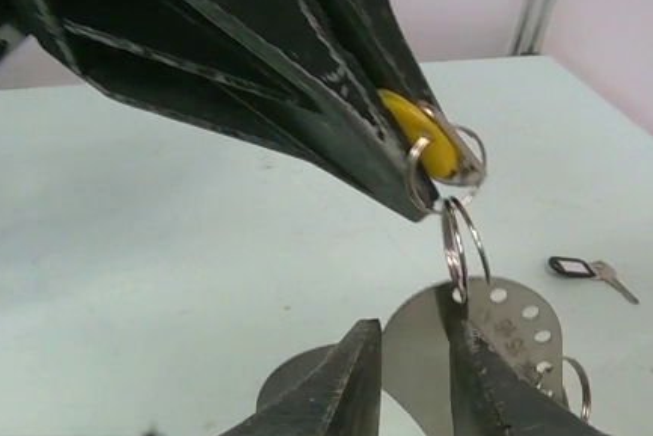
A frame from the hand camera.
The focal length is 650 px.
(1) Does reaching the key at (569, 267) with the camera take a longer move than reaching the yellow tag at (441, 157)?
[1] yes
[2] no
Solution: [1]
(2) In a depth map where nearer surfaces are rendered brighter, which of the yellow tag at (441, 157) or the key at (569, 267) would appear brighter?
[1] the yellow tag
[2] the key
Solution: [1]
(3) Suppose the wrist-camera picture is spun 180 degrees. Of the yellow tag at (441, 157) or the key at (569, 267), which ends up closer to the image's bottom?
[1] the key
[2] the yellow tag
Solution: [2]
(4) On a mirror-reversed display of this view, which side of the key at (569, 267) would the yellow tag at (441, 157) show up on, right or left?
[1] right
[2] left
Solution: [1]
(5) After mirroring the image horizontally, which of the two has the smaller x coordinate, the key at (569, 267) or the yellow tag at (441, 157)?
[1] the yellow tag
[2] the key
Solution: [2]
